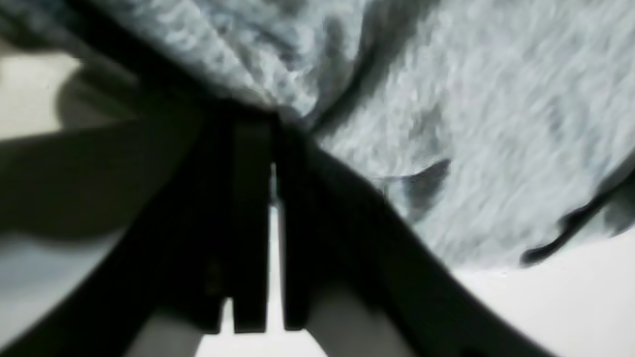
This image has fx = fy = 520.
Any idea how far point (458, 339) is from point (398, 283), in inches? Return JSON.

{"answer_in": 0.4}

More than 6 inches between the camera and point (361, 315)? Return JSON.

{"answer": false}

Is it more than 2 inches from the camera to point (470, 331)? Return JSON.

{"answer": true}

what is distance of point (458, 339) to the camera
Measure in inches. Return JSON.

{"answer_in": 2.4}

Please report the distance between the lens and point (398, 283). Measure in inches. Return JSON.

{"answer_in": 2.8}

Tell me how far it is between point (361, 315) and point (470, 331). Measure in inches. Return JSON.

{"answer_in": 0.6}

